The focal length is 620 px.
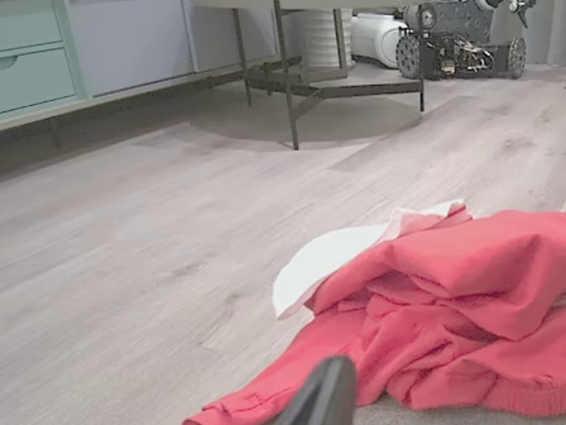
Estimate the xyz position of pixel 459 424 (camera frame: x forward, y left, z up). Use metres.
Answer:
(0.280, -0.081, -0.101)

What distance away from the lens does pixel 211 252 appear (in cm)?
144.7

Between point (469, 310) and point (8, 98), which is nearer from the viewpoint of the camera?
point (469, 310)

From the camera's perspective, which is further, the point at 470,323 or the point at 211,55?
the point at 211,55

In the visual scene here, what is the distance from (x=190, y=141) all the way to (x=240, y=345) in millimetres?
1378

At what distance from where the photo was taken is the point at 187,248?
1.475 m

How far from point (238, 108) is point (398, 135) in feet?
2.594

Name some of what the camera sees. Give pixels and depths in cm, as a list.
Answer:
- garment [485,311]: 26.6 cm
- round table [310,3]: 205.2 cm

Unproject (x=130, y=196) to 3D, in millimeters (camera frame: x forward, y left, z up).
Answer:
(1838, 382, 32)

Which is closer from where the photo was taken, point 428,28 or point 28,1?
point 28,1

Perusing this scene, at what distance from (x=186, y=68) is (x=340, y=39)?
1.052 meters

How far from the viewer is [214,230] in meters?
1.559

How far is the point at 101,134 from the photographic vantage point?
2525 mm

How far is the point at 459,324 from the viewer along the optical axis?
0.276 m

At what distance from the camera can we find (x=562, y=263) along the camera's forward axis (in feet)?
0.855

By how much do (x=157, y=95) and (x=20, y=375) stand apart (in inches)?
82.20

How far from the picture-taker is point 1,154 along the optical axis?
234.9 centimetres

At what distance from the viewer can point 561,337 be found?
0.872 ft
